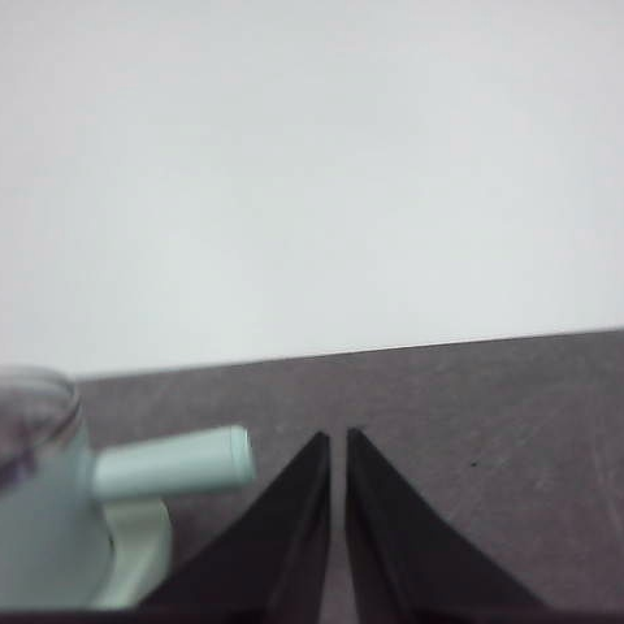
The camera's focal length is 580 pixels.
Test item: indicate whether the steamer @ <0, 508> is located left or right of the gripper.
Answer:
Left
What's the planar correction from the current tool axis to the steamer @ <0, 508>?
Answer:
14.2 centimetres to the left and 9.6 centimetres down
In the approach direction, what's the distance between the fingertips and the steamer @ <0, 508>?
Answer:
9.7 centimetres
